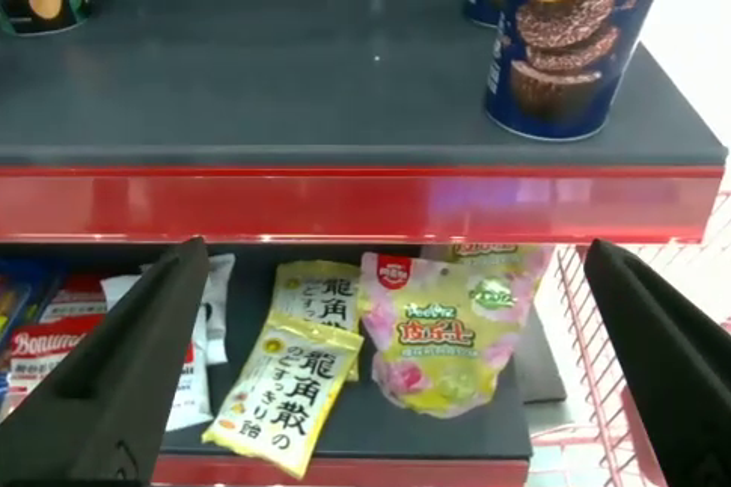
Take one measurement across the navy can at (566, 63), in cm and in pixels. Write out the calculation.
True span ≈ 5.9 cm
Edges: (495, 49), (622, 75)
Apparent span = sqrt((622 - 495)^2 + (75 - 49)^2) = 130 px
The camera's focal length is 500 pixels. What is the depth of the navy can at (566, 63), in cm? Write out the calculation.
Depth = focal length * true span / apparent span = 500 * 5.9 / 130 = 22.7 cm
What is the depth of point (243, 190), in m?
0.24
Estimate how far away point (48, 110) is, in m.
0.28
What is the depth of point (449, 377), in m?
0.56
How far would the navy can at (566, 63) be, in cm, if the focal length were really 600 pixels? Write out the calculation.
Depth = focal length * true span / apparent span = 600 * 5.9 / 130 = 27.2 cm
